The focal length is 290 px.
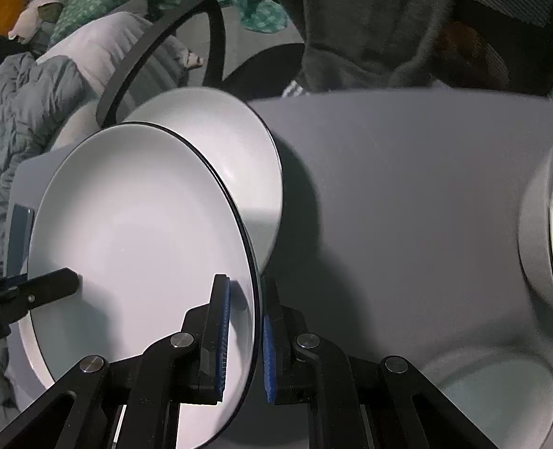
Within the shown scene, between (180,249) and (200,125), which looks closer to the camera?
(180,249)

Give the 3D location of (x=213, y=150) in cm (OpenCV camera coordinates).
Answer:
(-4.1, -4.8, 18.2)

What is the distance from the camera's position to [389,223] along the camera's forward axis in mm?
165

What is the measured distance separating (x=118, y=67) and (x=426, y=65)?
1.404ft

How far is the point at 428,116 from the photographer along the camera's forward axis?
16.2 centimetres

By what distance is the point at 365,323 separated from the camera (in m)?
0.16

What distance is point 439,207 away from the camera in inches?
6.14

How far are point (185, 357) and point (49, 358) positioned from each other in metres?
0.14

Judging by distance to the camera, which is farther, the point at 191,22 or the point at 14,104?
the point at 191,22

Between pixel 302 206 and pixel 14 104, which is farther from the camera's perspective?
pixel 14 104

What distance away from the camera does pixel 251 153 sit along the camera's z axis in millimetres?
162

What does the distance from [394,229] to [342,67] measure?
30.8cm

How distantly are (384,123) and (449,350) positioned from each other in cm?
14.8

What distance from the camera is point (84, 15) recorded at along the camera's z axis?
89.7 cm

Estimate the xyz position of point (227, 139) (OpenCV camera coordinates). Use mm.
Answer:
(-30, -53, 173)

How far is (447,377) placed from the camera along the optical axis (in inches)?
5.55

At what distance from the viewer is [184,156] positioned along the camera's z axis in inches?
4.53

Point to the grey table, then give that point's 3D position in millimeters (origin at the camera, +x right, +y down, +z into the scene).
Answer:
[394,190], at (72, -20, 166)
